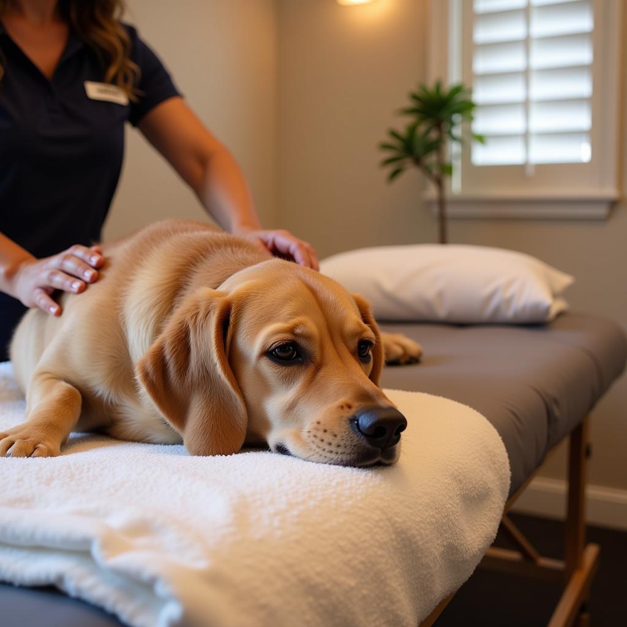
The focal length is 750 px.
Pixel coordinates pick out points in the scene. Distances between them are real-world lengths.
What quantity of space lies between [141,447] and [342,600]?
1.42ft

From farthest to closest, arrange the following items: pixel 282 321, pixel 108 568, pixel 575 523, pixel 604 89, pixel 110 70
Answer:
pixel 604 89, pixel 575 523, pixel 110 70, pixel 282 321, pixel 108 568

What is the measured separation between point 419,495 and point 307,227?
2.83 metres

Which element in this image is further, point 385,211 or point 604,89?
point 385,211

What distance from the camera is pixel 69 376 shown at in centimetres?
103

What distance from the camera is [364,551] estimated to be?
63 centimetres

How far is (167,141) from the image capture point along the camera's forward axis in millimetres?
1822

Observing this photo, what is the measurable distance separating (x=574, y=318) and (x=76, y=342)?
156 cm

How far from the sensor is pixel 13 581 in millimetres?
546

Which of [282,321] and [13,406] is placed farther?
[13,406]

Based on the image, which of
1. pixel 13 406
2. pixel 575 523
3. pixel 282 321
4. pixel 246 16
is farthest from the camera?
pixel 246 16

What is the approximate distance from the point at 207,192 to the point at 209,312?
92 centimetres

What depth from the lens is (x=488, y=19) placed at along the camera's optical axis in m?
2.95

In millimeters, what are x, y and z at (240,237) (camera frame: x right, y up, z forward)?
(-114, 119, 1190)

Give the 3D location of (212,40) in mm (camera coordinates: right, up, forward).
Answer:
(-408, 1101, 3039)

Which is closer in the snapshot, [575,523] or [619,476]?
[575,523]

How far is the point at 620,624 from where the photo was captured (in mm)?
2059

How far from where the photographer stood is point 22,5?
5.15 feet

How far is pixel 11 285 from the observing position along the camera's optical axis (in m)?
1.25

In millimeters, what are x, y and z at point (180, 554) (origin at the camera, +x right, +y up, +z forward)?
(-92, -168, 526)

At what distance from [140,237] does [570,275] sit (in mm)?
2165

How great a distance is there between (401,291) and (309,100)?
166 cm

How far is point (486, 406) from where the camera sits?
112 centimetres
